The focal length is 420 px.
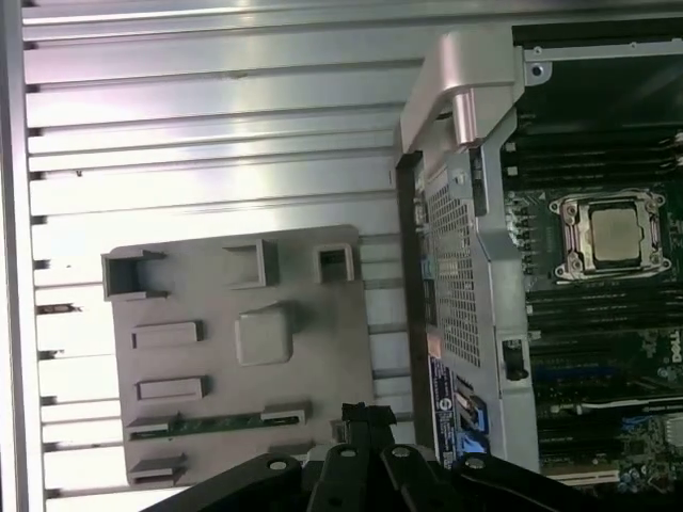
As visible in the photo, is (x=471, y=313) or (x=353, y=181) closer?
(x=471, y=313)

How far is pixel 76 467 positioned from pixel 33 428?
5.0cm

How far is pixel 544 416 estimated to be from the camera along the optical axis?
353 mm

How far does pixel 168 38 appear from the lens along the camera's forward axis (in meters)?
0.377

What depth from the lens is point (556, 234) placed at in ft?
1.185

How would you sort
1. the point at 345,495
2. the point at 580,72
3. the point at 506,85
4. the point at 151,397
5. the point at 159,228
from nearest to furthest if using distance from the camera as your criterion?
the point at 345,495
the point at 506,85
the point at 580,72
the point at 151,397
the point at 159,228

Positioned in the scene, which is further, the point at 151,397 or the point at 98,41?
the point at 98,41

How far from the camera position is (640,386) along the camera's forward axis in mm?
307

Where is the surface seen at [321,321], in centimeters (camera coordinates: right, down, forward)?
(-1.5, 5.1, 36.4)

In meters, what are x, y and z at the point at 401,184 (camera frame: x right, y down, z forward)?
(0.053, -0.066, 0.359)

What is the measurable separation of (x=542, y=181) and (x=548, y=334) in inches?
5.15

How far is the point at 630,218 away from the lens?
1.170ft

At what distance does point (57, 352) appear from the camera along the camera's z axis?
0.369 m

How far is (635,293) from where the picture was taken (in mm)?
360

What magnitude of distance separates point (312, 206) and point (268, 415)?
0.587ft

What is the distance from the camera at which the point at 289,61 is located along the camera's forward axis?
378 mm

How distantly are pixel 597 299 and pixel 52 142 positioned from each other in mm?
496

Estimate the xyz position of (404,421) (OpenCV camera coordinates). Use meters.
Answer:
(0.057, 0.140, 0.369)

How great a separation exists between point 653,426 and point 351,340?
0.269m

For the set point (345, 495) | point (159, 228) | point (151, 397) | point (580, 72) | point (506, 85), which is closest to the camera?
point (345, 495)

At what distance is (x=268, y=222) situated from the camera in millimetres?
373

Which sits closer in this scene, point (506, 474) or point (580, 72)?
point (506, 474)

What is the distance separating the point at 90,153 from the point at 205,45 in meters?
0.141
